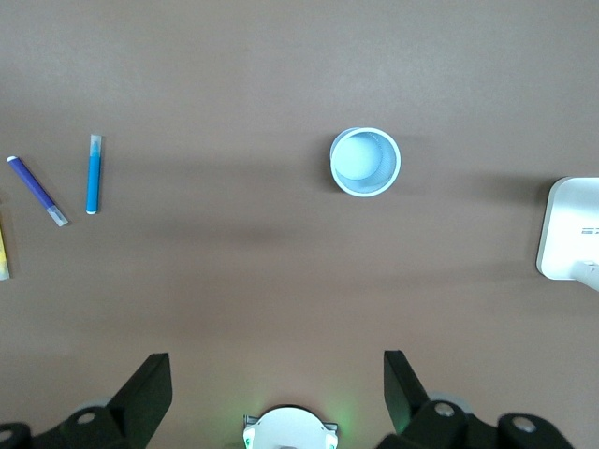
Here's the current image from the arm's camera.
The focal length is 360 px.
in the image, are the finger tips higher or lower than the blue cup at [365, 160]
Lower.

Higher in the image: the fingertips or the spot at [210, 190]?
The spot at [210, 190].

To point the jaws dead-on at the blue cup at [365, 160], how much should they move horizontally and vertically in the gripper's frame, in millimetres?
112 millimetres right and 114 millimetres up.

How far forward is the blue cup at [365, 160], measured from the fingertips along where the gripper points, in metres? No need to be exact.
0.41 metres.

